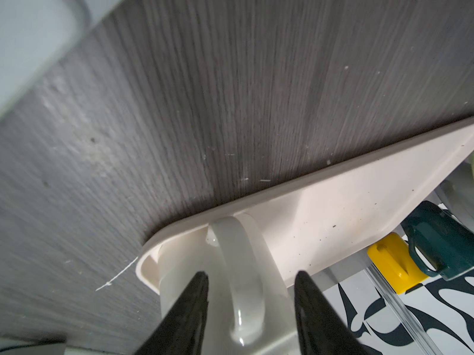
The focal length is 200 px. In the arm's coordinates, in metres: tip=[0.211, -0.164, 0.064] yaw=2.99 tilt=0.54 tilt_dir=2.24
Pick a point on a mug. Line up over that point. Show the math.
Mug: pixel (251, 317)
Where the gripper would land: (247, 284)
Offset right in the picture ~ -0.003 m
Offset up in the picture ~ -0.006 m
Picture right, in the arm's axes = (cos(yaw), sin(yaw)) = (cos(2.99), sin(2.99)) = (-0.989, 0.151)
Picture up, in the arm's axes = (-sin(yaw), cos(yaw)) = (-0.151, -0.989)
Move = offset right * picture right + offset up * picture up = -0.003 * (-0.989, 0.151) + (-0.006) * (-0.151, -0.989) = (0.004, 0.005) m
Goal = tip + move = (0.211, -0.164) + (0.004, 0.005) = (0.215, -0.159) m
Distance to move = sqrt(0.004**2 + 0.005**2) = 0.006 m
Lined up already (within 0.02 m)? 0.006 < 0.02, so yes
